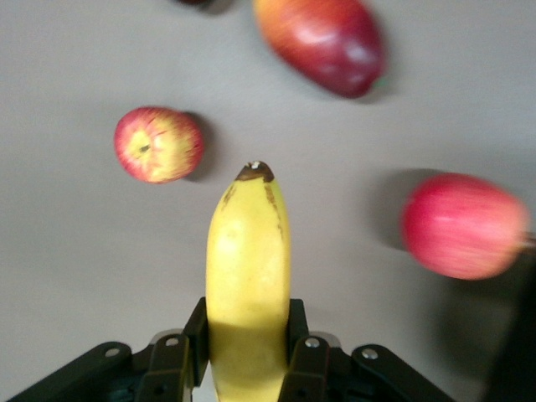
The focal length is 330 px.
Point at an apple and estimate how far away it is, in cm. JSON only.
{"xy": [159, 146], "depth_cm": 27.7}
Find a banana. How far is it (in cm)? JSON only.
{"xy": [248, 243], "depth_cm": 12.9}
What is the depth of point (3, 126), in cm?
41.3
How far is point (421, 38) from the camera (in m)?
0.254
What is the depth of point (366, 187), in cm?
29.5
